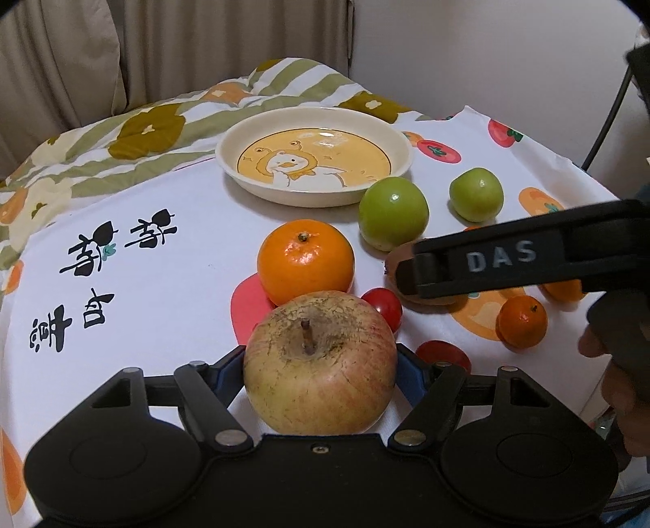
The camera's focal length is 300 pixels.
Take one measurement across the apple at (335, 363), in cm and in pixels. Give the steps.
True size ≈ 6.4 cm
Opposite edges: (243, 363), (396, 363)
Apparent size = 396 − 243 = 153 px
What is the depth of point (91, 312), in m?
0.188
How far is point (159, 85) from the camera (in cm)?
92.0
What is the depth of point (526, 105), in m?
0.614
